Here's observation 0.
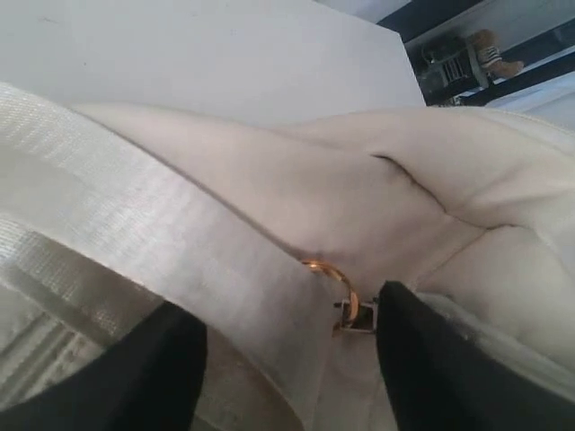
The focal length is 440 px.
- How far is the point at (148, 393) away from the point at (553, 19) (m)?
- As the crow flies, the point at (148, 393) to the point at (553, 19) is 2.871 metres.
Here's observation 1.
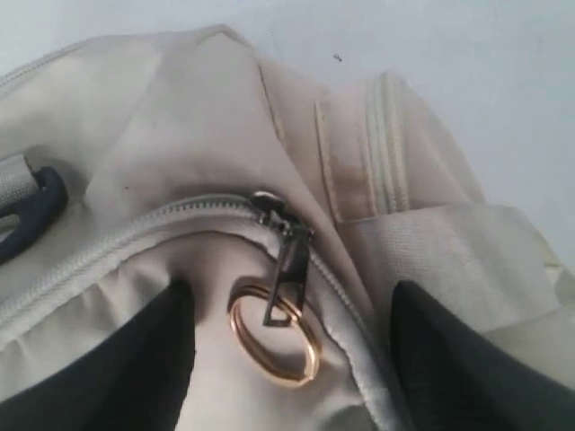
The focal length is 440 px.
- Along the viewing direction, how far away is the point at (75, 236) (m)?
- The point at (75, 236) lies at roughly 0.138 metres from the camera.
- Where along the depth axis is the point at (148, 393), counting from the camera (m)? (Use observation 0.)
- The point at (148, 393) appears at a camera distance of 0.075 metres.
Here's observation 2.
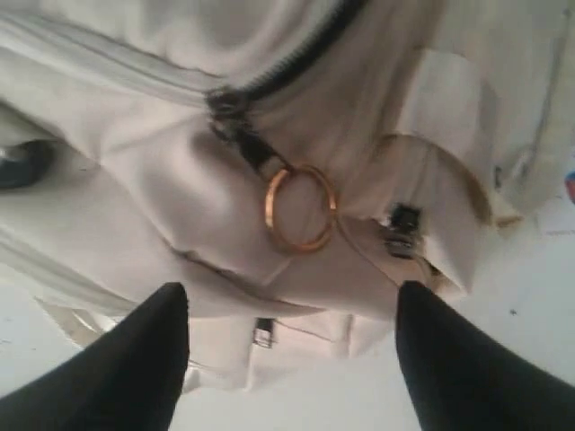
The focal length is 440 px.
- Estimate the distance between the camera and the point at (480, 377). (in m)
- The camera sees the point at (480, 377) at a depth of 0.074 metres.
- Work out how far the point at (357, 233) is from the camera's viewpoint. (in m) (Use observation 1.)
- Seen from the camera, the point at (357, 233) lies at a depth of 0.132 metres.
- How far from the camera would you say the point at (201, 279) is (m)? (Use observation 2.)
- Seen from the camera, the point at (201, 279) lies at a depth of 0.129 metres.
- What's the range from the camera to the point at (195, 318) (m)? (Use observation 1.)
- The distance from the camera to the point at (195, 318) is 0.118 metres.
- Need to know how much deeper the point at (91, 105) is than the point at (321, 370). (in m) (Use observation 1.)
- The additional distance from the camera to the point at (91, 105), beyond the point at (321, 370), is 0.031 metres.
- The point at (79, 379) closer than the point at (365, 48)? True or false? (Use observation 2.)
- True
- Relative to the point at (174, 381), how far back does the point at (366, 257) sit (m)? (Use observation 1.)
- The distance from the camera to the point at (366, 257) minus the distance to the point at (174, 381) comes out to 0.028 metres.
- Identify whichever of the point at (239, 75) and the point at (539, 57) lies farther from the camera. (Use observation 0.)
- Of the point at (239, 75) and the point at (539, 57), the one with the larger depth is the point at (539, 57).
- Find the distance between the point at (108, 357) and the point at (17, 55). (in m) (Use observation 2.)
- Between the point at (108, 357) and the point at (17, 55), the distance is 0.115 metres.
